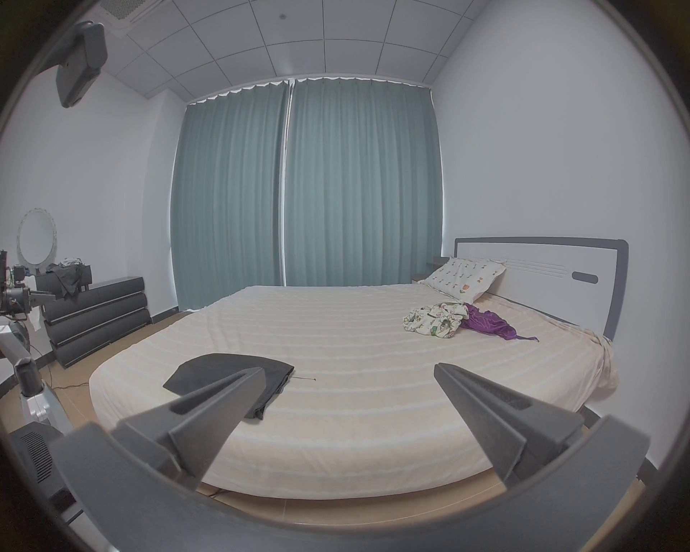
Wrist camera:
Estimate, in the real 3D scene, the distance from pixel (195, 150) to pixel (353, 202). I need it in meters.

about 2.116 m

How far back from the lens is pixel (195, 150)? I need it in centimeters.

about 164.0 cm

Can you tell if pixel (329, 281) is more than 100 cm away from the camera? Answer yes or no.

yes

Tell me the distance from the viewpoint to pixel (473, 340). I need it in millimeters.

about 628 mm

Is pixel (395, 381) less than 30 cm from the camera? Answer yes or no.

no

